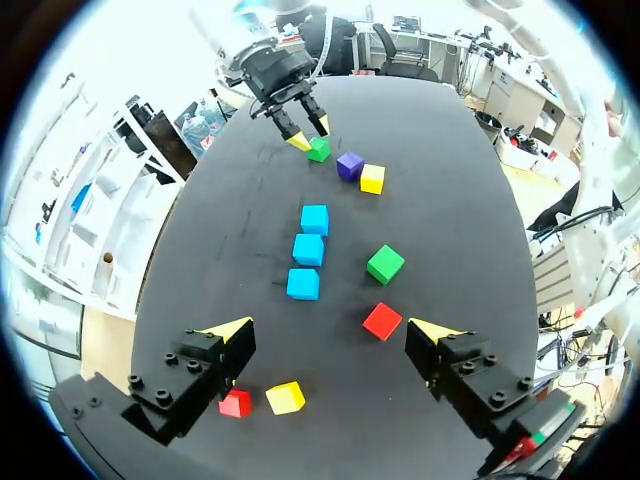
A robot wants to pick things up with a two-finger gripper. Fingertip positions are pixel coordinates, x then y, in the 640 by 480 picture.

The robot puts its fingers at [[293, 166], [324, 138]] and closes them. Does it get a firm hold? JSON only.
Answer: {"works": false, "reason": "blocked"}

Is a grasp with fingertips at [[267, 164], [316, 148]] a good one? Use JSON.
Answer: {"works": false, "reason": "misses"}

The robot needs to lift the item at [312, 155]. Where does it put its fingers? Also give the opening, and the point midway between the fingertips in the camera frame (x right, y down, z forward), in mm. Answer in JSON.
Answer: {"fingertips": [[285, 158], [332, 144]], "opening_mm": 84, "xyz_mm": [-35, -159, 334]}

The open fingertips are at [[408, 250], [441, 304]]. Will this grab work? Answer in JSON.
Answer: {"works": false, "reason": "misses"}

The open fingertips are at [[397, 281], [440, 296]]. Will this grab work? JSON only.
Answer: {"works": false, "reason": "finger_hits_object"}

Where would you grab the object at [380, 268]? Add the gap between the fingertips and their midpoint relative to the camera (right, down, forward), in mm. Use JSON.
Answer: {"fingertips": [[370, 241], [398, 299]], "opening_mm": 81, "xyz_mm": [65, 29, 246]}

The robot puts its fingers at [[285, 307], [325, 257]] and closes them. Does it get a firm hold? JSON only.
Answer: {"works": false, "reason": "blocked"}

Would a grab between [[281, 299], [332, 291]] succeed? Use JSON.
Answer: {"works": true}

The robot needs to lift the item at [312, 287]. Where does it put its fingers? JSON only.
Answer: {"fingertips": [[285, 287], [327, 288]]}

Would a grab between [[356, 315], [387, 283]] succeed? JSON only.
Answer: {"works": false, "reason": "slips"}

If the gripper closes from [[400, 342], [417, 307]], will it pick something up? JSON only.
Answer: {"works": false, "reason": "misses"}

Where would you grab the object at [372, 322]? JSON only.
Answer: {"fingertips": [[362, 309], [397, 336]]}

